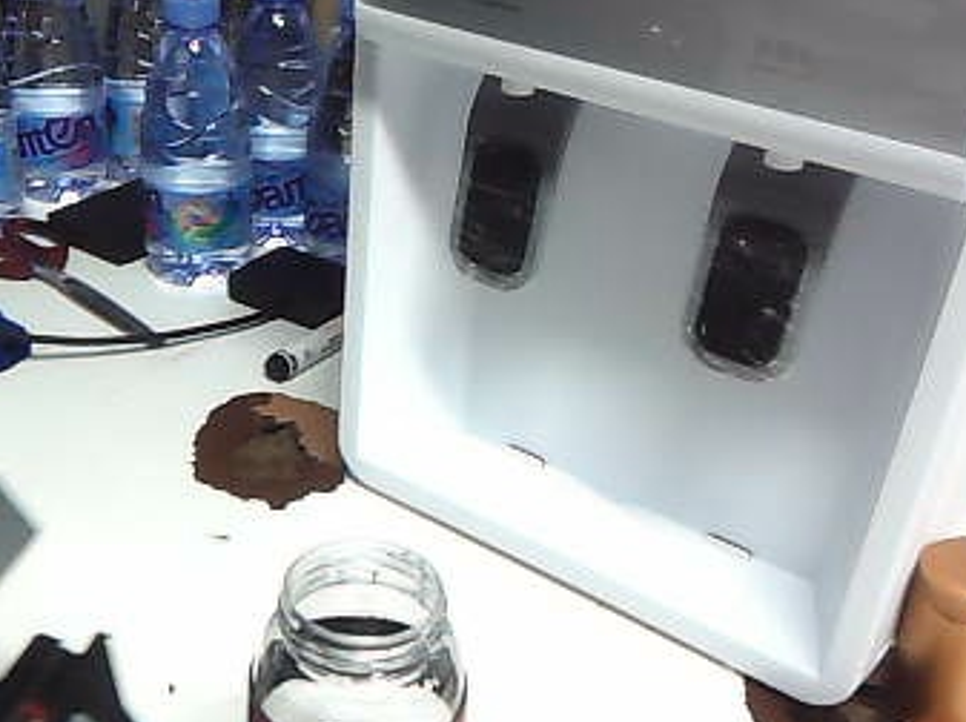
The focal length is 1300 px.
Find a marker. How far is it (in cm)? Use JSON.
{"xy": [290, 362], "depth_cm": 70.8}
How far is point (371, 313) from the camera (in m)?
0.574
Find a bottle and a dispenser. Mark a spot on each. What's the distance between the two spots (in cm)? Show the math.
Bottle: at (193, 124), depth ≈ 75.4 cm
Dispenser: at (749, 104), depth ≈ 40.4 cm
Gap in the image plane ≈ 23.0 cm
Depth gap = 75.4 − 40.4 = 35.0 cm
Total distance = √(gap in the image plane² + depth gap²) = √(23.0² + 35.0²) = 41.9 cm
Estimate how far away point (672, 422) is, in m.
0.546
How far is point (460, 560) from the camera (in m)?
0.579
